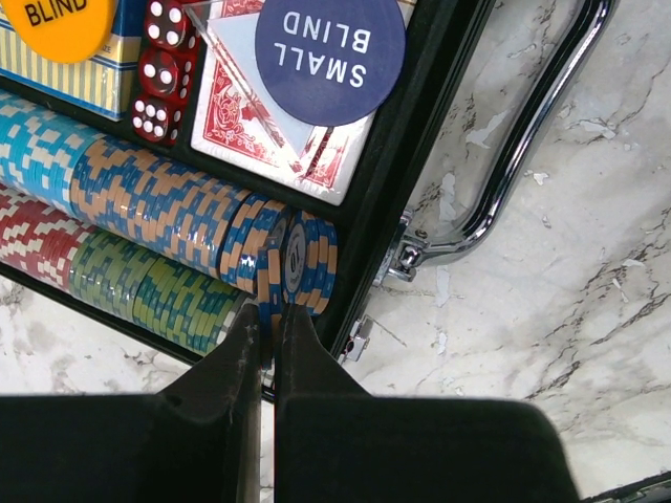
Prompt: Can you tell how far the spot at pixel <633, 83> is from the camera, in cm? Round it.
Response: 16 cm.

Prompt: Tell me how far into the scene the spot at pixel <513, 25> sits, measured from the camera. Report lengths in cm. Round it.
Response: 16 cm.

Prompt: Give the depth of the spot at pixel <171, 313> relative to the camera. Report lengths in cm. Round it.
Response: 19 cm.

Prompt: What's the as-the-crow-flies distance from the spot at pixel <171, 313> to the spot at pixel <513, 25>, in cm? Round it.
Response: 17 cm.

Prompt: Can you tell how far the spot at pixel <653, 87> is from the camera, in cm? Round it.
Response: 16 cm.

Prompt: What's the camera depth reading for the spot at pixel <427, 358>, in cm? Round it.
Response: 22 cm.

